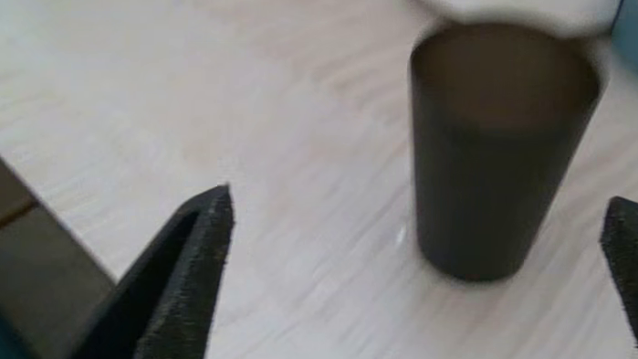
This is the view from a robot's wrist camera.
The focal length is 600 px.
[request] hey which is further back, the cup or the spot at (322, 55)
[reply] The spot at (322, 55).
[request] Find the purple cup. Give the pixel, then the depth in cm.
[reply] I can't see the purple cup here.
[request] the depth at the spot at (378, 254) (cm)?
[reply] 31.7 centimetres.
